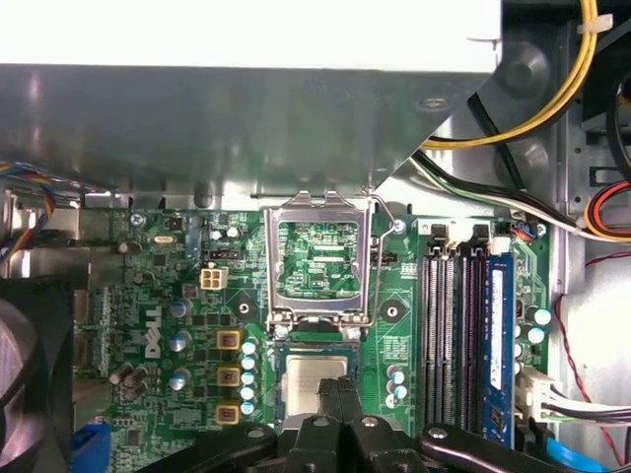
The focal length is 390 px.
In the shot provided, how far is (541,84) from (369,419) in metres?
0.20

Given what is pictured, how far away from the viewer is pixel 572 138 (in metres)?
0.20

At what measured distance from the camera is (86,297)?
196mm

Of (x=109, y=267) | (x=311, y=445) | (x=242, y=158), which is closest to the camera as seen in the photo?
(x=311, y=445)

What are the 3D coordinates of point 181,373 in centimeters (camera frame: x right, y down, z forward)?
(-6.7, 6.7, 19.5)

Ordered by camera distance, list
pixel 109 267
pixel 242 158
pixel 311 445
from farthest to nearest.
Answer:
pixel 109 267 > pixel 242 158 > pixel 311 445

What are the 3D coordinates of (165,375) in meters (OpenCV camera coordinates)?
(-0.077, 0.069, 0.199)

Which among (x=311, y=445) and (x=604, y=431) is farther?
(x=604, y=431)

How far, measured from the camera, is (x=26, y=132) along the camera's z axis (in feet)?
0.32

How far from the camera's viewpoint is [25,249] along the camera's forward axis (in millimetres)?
163

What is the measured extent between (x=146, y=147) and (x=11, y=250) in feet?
0.27

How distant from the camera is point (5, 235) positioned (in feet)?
0.52

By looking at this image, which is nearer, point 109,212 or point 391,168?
point 391,168

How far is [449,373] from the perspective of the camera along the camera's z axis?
0.19m

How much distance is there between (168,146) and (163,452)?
16.5 centimetres

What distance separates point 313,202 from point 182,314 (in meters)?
0.08

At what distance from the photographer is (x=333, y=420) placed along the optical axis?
11.0cm

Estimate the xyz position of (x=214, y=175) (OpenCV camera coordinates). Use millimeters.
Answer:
(-40, -26, 152)

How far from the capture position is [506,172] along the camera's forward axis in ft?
0.69

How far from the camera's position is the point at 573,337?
8.20 inches

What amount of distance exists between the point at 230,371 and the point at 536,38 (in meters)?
0.24

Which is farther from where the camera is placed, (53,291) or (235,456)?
(53,291)

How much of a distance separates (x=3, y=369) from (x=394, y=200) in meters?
0.18
